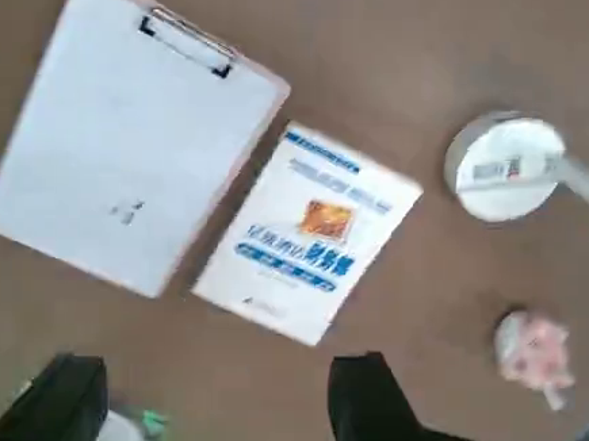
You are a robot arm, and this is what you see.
**Is the spot at (x=532, y=421) nearer to the camera than the white clipboard at (x=130, y=133), or the other way round?**
white clipboard at (x=130, y=133)

**How much extra depth does the spot at (x=501, y=292) have over the spot at (x=503, y=199) in m? Leave out the unit.**
0.111

**Estimate how far from the lens the blue-and-white booklet at (x=308, y=231) is. Report lengths in m. Leave out the unit.**
0.600

**From this vantage point, how far off is the spot at (x=568, y=10) in m? Leave out the unit.**
0.529

**Let me know the depth of the spot at (x=355, y=267). Report lengths in m. Leave out the unit.**
0.630

**Where along the depth axis is the spot at (x=570, y=353), counting from the camera in m? Leave out the unit.**
0.766

**depth of the spot at (x=103, y=188)
Report lengths in m. Leave out the unit.**
0.554

